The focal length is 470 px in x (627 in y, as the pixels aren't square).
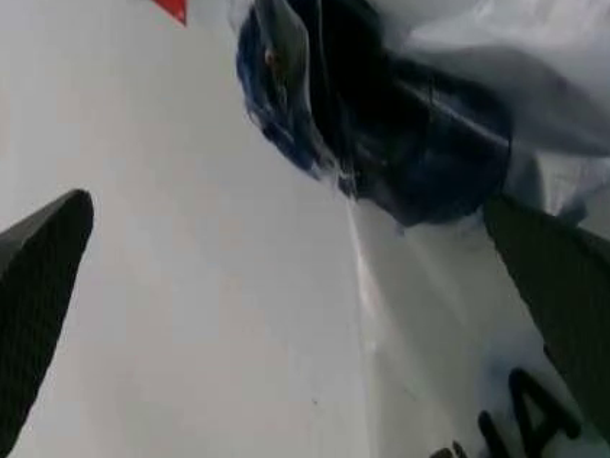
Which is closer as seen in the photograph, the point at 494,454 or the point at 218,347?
the point at 494,454

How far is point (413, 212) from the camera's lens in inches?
6.70

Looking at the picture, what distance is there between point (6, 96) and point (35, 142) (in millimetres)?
41

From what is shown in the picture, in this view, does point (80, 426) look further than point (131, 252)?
Yes

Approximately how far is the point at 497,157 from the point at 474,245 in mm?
28

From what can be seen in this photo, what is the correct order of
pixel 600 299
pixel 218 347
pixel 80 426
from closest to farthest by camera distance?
pixel 600 299 → pixel 218 347 → pixel 80 426

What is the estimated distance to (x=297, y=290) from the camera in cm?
23.6

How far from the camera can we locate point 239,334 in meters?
0.273

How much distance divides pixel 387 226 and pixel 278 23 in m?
0.071

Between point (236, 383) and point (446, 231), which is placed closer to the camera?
point (446, 231)

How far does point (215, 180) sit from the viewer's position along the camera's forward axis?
0.245 metres

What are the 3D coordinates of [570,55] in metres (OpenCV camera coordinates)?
(0.067, -0.034, 0.129)

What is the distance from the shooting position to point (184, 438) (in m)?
0.348

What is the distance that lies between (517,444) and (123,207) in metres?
0.238

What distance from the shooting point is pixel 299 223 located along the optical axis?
0.223m

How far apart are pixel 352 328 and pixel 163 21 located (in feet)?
0.482

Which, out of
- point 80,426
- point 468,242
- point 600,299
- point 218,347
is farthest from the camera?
point 80,426

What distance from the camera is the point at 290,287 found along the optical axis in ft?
0.782

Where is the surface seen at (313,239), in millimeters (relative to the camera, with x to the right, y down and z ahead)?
(3, 3, 221)

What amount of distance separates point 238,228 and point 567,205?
147 millimetres

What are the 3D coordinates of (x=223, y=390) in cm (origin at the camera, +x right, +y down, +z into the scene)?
(-5.2, 7.7, 30.0)

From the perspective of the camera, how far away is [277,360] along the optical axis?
0.261 meters

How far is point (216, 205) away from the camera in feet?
0.820
